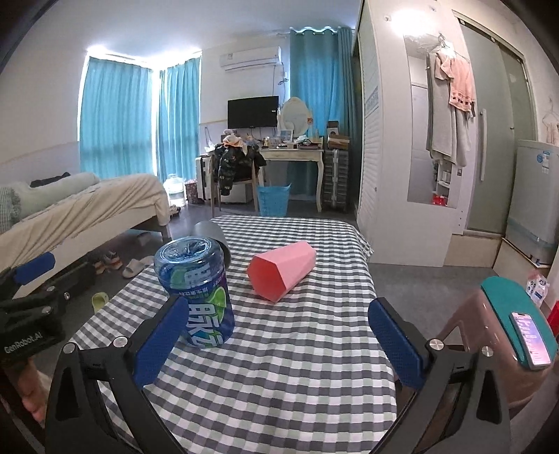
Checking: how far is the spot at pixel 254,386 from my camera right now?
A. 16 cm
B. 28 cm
A
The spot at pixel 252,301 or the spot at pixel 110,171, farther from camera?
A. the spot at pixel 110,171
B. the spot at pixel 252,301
A
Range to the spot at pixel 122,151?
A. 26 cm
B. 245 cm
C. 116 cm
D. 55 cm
B
